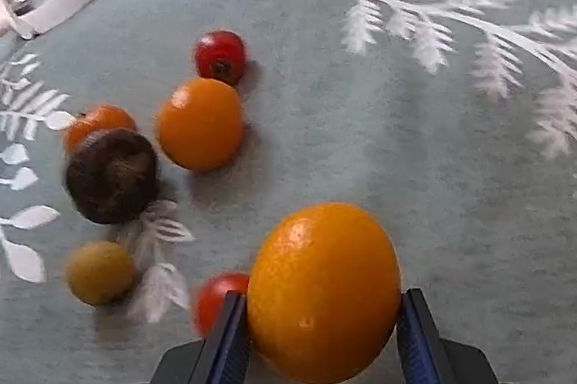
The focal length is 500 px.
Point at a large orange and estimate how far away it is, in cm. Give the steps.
Pixel: (325, 293)
Edge pixels: (246, 293), (401, 293)
Size in pixels = 401 − 246 = 155 px
Real size ≈ 3.5 cm
Depth = focal length × real size ÷ size in pixels = 500 × 3.5 ÷ 155 = 11.3 cm
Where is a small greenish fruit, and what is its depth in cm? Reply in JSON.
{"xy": [100, 272], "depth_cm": 17.5}
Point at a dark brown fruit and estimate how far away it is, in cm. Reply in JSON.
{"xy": [110, 177], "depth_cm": 19.7}
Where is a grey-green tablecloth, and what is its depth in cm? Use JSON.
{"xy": [492, 209], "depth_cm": 15.5}
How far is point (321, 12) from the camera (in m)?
0.27
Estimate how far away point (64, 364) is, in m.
0.17
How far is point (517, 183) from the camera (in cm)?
15.8
